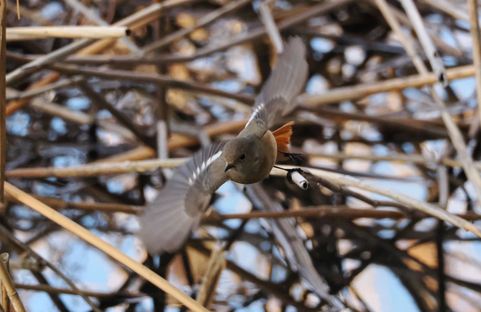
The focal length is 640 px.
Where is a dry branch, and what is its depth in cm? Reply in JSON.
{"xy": [382, 86], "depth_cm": 56.3}
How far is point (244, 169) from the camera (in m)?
0.361
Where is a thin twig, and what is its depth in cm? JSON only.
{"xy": [151, 79], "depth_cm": 57.2}
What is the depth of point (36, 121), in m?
0.687
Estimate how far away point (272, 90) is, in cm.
41.9
